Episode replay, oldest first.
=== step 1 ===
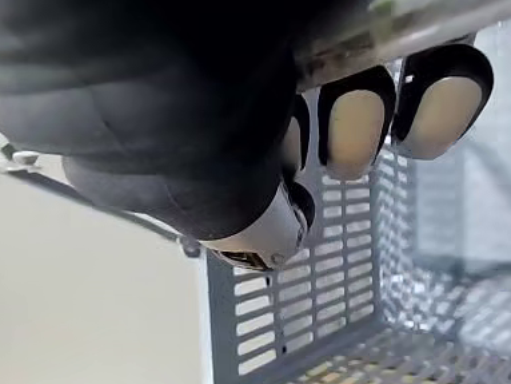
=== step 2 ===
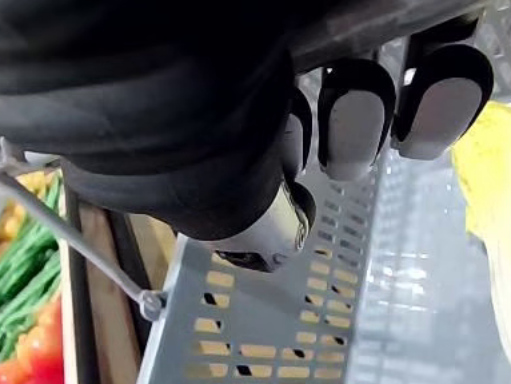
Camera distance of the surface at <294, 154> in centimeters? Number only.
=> 10.9
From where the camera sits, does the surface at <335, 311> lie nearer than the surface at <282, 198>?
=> No.
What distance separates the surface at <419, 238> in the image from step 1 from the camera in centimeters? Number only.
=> 35.0
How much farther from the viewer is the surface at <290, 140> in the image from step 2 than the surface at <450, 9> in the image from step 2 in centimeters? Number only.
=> 4.1
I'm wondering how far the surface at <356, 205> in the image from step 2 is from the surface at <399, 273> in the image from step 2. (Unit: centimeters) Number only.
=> 6.6
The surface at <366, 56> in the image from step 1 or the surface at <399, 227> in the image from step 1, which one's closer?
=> surface at <366, 56> in the image from step 1
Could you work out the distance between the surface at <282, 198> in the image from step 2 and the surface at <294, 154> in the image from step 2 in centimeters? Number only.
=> 1.6
